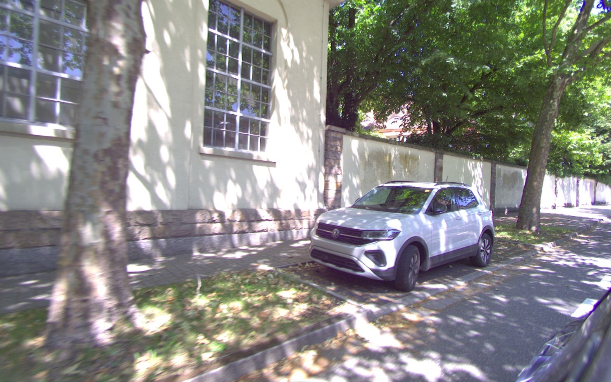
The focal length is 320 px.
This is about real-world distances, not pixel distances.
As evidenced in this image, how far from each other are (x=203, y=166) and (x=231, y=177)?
26.4 inches

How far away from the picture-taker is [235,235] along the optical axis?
6.90 m

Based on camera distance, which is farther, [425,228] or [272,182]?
[272,182]

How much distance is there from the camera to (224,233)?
6.75 meters

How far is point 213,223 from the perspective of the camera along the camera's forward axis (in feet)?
21.6

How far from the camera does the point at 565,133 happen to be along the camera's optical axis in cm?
2077

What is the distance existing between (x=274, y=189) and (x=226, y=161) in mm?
1436

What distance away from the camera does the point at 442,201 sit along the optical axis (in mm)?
5022

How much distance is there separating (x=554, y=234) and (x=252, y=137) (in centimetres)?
942

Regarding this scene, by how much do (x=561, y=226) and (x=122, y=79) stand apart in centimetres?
1419

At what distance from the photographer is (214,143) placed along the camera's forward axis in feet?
23.2

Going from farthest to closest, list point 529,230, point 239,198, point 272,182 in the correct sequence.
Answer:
1. point 529,230
2. point 272,182
3. point 239,198

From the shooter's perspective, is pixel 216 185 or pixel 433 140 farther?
pixel 433 140

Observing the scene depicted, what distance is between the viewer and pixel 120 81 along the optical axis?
277 centimetres

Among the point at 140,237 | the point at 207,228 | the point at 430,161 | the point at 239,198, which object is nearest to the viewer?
the point at 140,237

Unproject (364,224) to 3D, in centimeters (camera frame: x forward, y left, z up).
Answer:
(450, -89, -50)

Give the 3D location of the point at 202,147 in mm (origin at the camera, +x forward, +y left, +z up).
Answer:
(6439, 2016, 789)

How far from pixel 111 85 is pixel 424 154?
36.8 feet

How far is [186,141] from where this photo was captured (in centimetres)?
627

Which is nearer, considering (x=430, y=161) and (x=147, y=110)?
(x=147, y=110)

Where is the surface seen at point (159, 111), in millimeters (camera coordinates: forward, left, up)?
(5922, 2667, 1360)

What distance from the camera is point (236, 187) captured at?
23.2ft

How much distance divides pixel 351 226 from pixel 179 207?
139 inches
